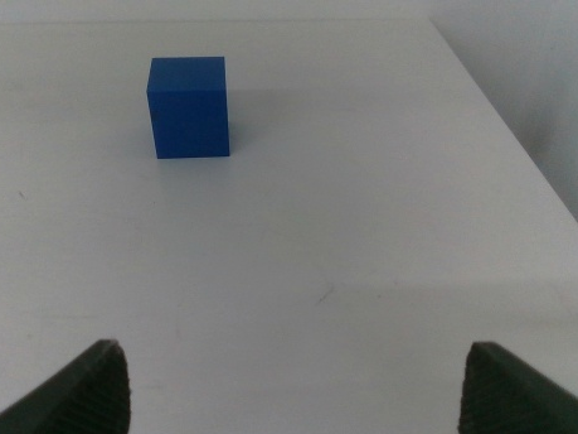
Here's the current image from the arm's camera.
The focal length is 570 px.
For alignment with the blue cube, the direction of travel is left.
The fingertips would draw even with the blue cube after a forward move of 274 millimeters.
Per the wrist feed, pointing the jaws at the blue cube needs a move up.
